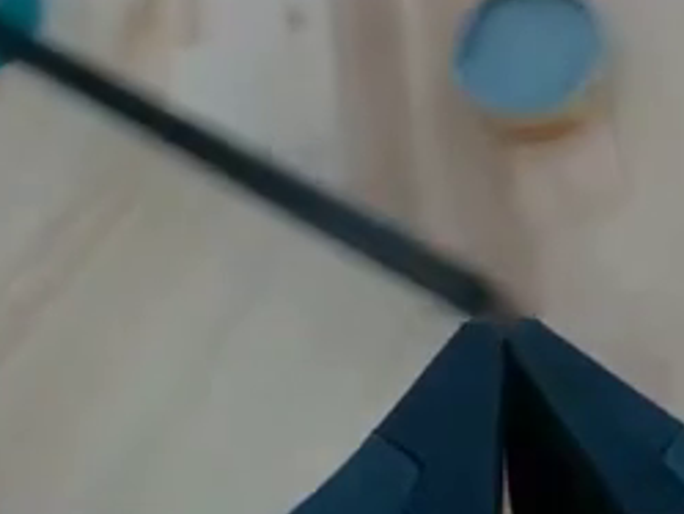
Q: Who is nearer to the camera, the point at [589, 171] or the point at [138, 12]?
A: The point at [589, 171].
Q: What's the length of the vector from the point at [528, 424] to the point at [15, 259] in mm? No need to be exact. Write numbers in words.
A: Two hundred thirty-nine millimetres.
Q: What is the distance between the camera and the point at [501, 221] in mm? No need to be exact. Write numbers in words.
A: Three hundred eighty-nine millimetres.
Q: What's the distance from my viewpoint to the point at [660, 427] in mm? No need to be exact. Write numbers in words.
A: Seventy-four millimetres.
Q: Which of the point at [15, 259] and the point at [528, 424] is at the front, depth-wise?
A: The point at [528, 424].
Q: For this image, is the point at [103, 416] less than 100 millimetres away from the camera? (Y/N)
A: N.
